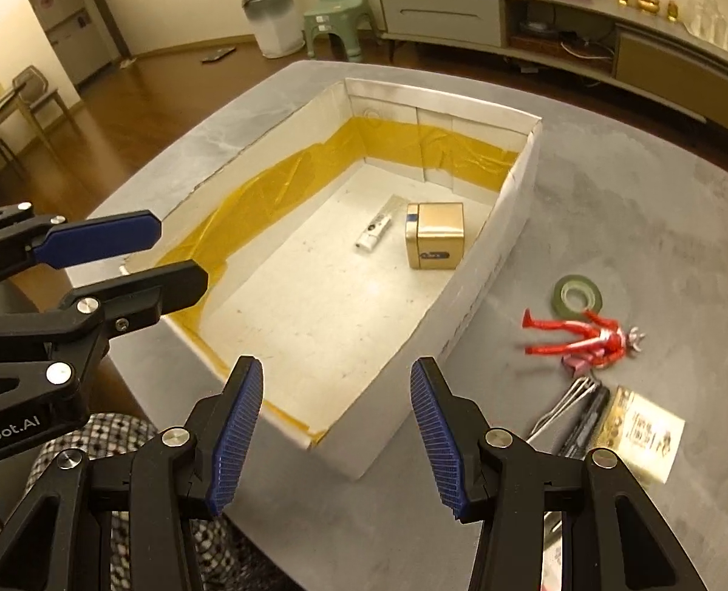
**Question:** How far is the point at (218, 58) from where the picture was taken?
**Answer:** 243.9 cm

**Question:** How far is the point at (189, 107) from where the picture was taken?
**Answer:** 193.2 cm

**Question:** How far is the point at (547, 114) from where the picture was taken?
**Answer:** 47.2 cm

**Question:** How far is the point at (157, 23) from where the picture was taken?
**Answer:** 290.2 cm

